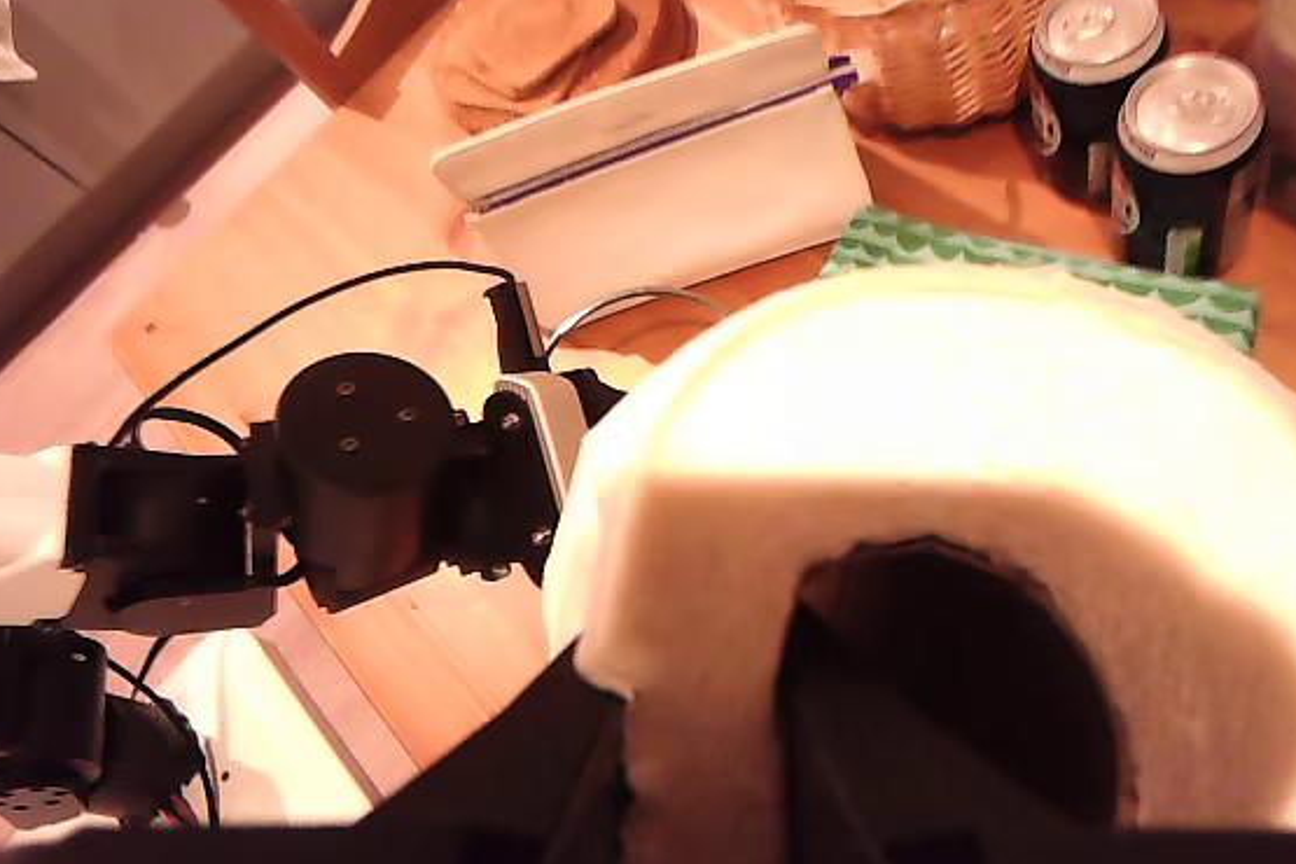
Could you tell me the width of the drink can at 1194,157?
6.7 cm wide.

Say the depth of the drink can at 1194,157.
I'd say 46.8 cm.

